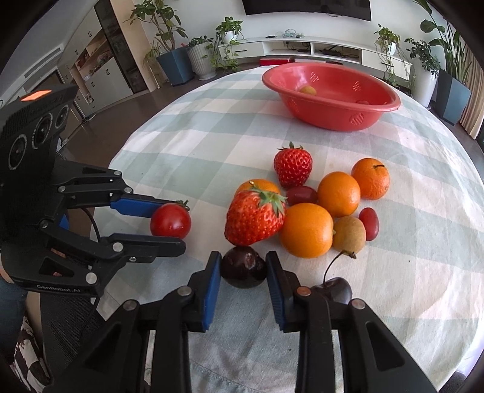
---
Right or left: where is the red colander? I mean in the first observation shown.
right

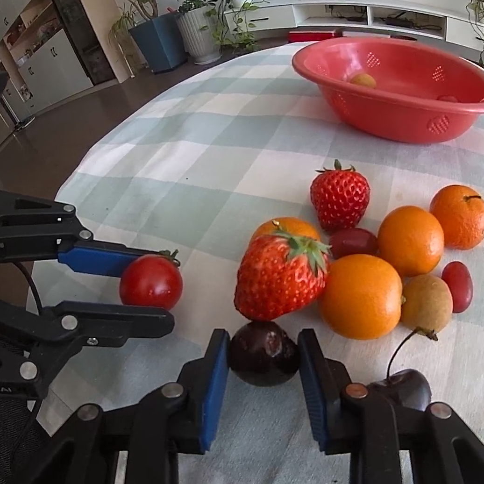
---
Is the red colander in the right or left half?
right

